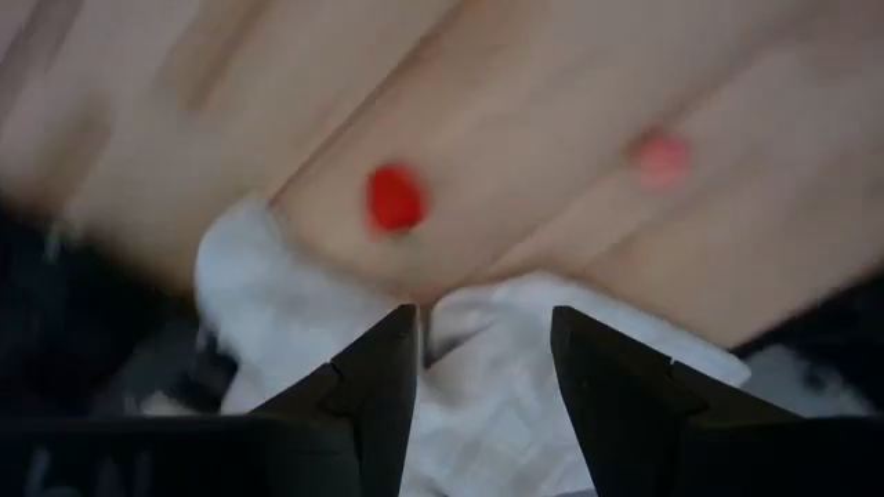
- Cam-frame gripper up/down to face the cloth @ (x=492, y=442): down
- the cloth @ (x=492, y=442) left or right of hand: right
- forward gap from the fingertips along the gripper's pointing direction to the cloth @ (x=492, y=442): 8 inches
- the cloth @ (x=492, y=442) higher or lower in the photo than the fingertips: lower
